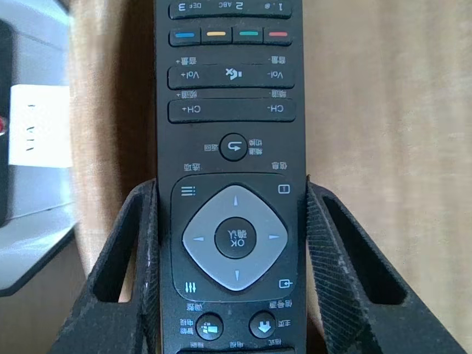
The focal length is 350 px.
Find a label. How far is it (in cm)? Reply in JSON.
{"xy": [39, 109], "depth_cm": 45.8}
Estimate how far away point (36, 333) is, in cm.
71.4
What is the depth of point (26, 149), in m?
0.462
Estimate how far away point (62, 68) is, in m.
0.459
